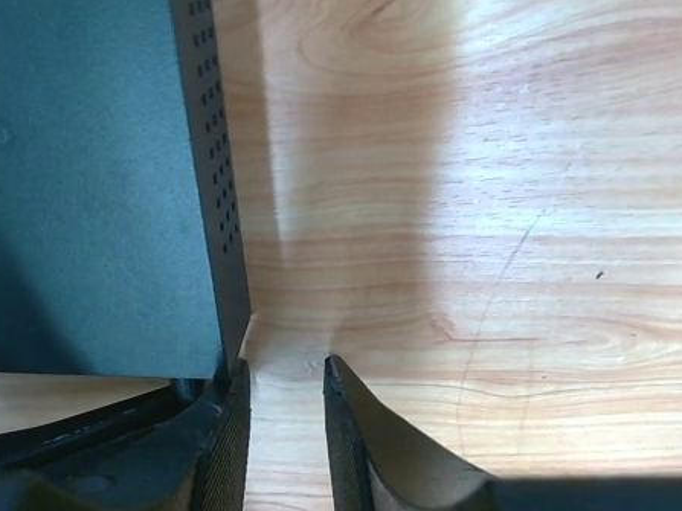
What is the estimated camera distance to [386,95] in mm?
118

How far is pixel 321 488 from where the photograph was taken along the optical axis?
171mm

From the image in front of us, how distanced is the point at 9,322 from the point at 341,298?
0.238 ft

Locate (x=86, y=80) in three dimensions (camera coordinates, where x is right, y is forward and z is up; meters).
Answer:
(-0.041, 0.093, 0.028)

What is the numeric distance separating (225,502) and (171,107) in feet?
0.205

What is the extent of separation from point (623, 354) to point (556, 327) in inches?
0.71

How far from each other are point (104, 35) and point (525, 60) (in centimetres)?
7.4

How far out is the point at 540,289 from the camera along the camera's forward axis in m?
0.136

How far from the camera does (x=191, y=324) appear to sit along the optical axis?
0.376ft

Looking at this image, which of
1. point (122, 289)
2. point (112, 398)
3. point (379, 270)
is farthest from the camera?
point (112, 398)

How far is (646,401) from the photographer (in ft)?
0.488

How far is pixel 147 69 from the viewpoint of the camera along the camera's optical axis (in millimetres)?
93

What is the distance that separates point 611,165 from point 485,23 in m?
0.038

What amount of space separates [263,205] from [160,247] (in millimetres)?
29

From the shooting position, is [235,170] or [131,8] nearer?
[131,8]

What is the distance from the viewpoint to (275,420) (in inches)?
6.26

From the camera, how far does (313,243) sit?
0.438ft

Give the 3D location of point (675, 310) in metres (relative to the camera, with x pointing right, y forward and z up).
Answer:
(0.074, 0.137, -0.012)

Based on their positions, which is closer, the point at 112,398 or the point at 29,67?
the point at 29,67

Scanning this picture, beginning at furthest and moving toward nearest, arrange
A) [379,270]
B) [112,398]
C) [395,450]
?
[112,398]
[379,270]
[395,450]

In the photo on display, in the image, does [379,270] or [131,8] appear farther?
[379,270]

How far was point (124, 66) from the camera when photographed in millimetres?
93

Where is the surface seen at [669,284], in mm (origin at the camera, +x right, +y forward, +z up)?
(71, 134, -6)
